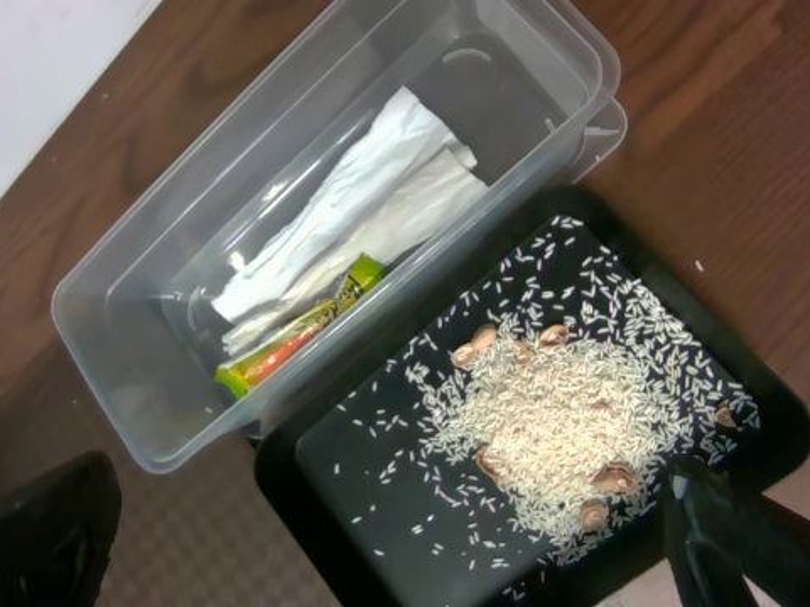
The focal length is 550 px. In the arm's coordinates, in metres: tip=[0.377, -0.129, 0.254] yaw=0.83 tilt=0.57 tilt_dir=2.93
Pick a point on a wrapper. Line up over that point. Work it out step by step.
Wrapper: at (294, 329)
Spot straight below the gripper: (512, 381)
Error right in the image ≈ -0.137 m
Error up in the image ≈ 0.031 m
Image right, in the arm's axes = (cos(yaw), sin(yaw)) = (cos(0.83), sin(0.83)) = (0.675, 0.738)
Image up, in the arm's axes = (-sin(yaw), cos(yaw)) = (-0.738, 0.675)
Move = error right × image right + error up × image up = -0.137 × (0.675, 0.738) + 0.031 × (-0.738, 0.675) = (-0.115, -0.080) m
Goal = tip + move = (0.377, -0.129) + (-0.115, -0.080) = (0.262, -0.209) m
Length of the move = √((-0.115)² + (-0.080)²) = 0.140 m
Lined up before moving (within 0.02 m)? 0.140 ≥ 0.02, so no
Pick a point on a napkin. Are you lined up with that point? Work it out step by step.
Napkin: at (355, 186)
Spot straight below the gripper: (512, 381)
Error right in the image ≈ -0.098 m
Error up in the image ≈ 0.125 m
Image right, in the arm's axes = (cos(yaw), sin(yaw)) = (cos(0.83), sin(0.83)) = (0.675, 0.738)
Image up, in the arm's axes = (-sin(yaw), cos(yaw)) = (-0.738, 0.675)
Move = error right × image right + error up × image up = -0.098 × (0.675, 0.738) + 0.125 × (-0.738, 0.675) = (-0.158, 0.012) m
Goal = tip + move = (0.377, -0.129) + (-0.158, 0.012) = (0.219, -0.117) m
Length of the move = √((-0.158)² + 0.012²) = 0.158 m
Lined up (within 0.02 m)? 0.158 ≥ 0.02, so no
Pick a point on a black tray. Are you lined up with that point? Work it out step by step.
Black tray: at (334, 504)
Spot straight below the gripper: (512, 381)
Error right in the image ≈ -0.119 m
Error up in the image ≈ -0.088 m
Image right, in the arm's axes = (cos(yaw), sin(yaw)) = (cos(0.83), sin(0.83)) = (0.675, 0.738)
Image up, in the arm's axes = (-sin(yaw), cos(yaw)) = (-0.738, 0.675)
Move = error right × image right + error up × image up = -0.119 × (0.675, 0.738) + (-0.088) × (-0.738, 0.675) = (-0.015, -0.147) m
Goal = tip + move = (0.377, -0.129) + (-0.015, -0.147) = (0.362, -0.276) m
Length of the move = √((-0.015)² + (-0.147)²) = 0.148 m
Lined up (within 0.02 m)? 0.148 ≥ 0.02, so no
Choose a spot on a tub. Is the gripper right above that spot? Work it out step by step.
Tub: at (142, 371)
Spot straight below the gripper: (512, 381)
Error right in the image ≈ -0.220 m
Error up in the image ≈ 0.003 m
Image right, in the arm's axes = (cos(yaw), sin(yaw)) = (cos(0.83), sin(0.83)) = (0.675, 0.738)
Image up, in the arm's axes = (-sin(yaw), cos(yaw)) = (-0.738, 0.675)
Move = error right × image right + error up × image up = -0.220 × (0.675, 0.738) + 0.003 × (-0.738, 0.675) = (-0.151, -0.160) m
Goal = tip + move = (0.377, -0.129) + (-0.151, -0.160) = (0.226, -0.289) m
Length of the move = √((-0.151)² + (-0.160)²) = 0.220 m
Lined up (within 0.02 m)? 0.220 ≥ 0.02, so no
